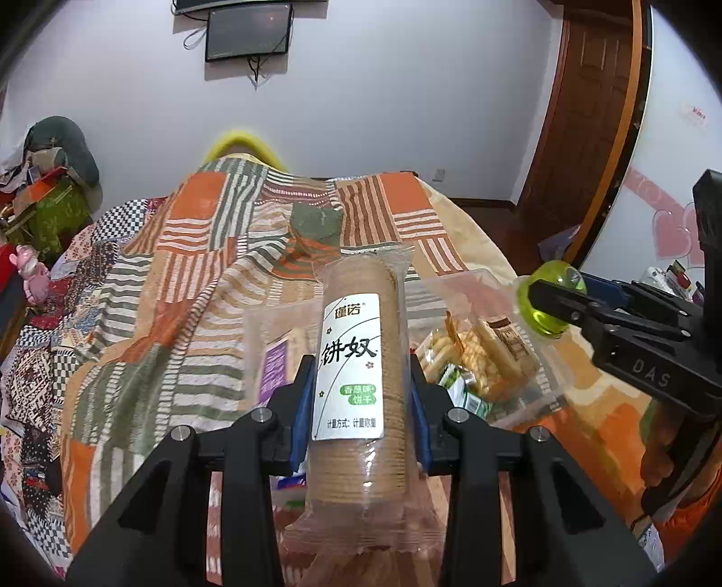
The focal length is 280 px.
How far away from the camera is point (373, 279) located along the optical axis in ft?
0.414

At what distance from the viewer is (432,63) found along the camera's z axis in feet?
3.755

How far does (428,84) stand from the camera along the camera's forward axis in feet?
4.063

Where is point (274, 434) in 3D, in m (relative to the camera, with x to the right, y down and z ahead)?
(-0.027, 0.043, 0.074)

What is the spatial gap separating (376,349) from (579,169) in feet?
6.915

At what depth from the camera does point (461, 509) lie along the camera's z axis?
1.75 inches

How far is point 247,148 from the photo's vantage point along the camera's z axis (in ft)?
3.917

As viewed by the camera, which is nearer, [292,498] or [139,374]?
[292,498]

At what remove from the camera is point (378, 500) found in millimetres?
74

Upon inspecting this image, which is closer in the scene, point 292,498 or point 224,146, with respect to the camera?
point 292,498

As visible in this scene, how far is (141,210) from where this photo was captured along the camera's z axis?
652mm

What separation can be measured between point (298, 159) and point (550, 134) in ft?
6.016

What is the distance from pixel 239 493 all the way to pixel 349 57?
1.577 metres

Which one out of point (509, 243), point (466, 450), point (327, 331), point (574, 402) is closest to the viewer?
point (466, 450)

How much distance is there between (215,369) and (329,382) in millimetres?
213

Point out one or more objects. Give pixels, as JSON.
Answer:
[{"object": "wooden door", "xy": [586, 113]}, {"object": "clear plastic bin", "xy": [478, 289]}]

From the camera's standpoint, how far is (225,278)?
33.9 cm

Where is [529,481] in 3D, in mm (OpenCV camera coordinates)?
(45, 51, 52)
